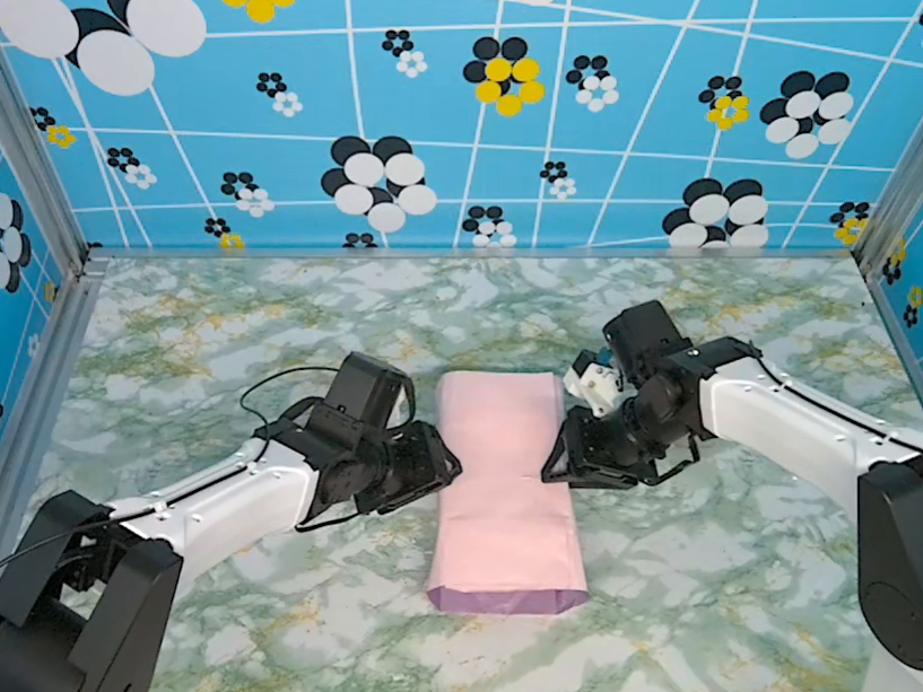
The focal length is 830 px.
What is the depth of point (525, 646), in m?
0.873
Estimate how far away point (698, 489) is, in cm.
98.5
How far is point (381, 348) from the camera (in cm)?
112.6
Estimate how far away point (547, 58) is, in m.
1.029
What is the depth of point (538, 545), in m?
0.865
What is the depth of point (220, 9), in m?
0.981
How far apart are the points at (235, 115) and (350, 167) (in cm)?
17.0
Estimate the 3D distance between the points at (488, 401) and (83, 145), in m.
0.649
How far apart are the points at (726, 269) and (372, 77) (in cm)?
58.1
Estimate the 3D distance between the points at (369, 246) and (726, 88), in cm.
54.1
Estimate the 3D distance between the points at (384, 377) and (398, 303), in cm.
44.2
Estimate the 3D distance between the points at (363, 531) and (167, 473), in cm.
25.2
